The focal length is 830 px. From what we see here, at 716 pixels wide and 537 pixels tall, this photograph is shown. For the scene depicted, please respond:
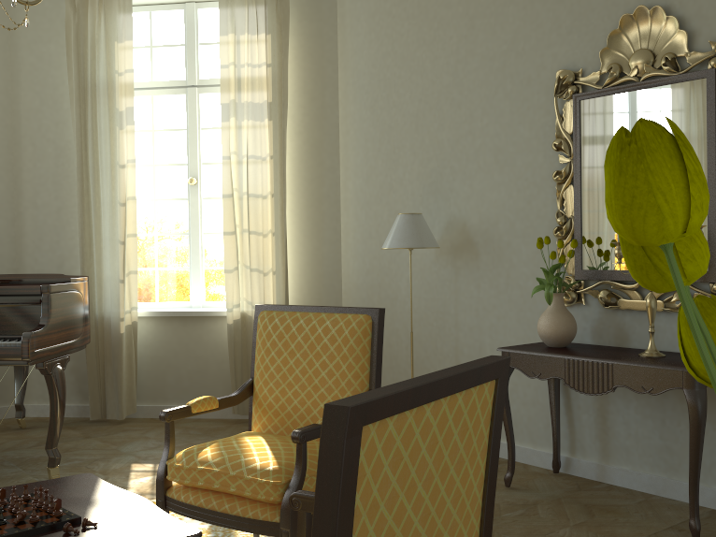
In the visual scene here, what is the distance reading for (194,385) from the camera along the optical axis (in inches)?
259

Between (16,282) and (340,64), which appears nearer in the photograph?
(16,282)

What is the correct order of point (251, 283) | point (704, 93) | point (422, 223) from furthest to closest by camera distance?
point (251, 283)
point (422, 223)
point (704, 93)

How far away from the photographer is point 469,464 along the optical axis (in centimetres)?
173

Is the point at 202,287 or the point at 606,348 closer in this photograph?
the point at 606,348

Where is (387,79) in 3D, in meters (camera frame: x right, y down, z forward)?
(0.21, -1.37, 5.99)

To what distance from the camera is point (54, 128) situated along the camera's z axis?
663 centimetres

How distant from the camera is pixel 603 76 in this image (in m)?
4.65

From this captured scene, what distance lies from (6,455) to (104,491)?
9.74ft

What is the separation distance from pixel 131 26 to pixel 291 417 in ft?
13.5

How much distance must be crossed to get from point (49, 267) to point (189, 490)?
4.07 m

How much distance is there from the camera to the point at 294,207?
6.48m

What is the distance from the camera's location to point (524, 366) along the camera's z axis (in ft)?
14.6

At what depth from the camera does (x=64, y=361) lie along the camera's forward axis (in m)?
4.86

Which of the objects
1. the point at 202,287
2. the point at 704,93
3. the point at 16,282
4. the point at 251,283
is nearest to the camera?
the point at 704,93

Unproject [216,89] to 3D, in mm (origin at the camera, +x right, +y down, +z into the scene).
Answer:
(-1172, -1481, 6809)

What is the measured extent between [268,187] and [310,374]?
312 centimetres

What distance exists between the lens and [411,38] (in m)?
5.79

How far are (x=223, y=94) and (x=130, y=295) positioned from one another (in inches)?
67.6

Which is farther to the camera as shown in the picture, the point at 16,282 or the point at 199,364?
the point at 199,364

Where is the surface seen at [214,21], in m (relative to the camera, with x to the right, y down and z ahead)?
(-1.19, -2.04, 6.81)

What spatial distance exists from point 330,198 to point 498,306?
5.89 ft

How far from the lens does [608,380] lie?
13.3ft
